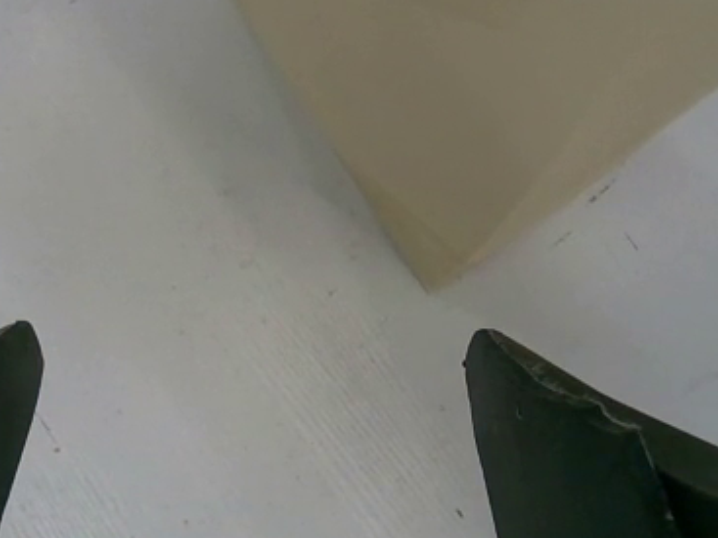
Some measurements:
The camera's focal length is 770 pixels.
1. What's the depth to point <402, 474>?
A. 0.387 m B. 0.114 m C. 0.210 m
A
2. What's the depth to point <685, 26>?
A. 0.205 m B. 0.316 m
A
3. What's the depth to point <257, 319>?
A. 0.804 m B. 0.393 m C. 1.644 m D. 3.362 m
B
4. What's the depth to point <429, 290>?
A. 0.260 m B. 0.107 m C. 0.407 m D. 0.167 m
C
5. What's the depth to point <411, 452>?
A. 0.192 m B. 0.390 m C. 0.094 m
B
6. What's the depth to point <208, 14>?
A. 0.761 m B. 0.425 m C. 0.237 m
B
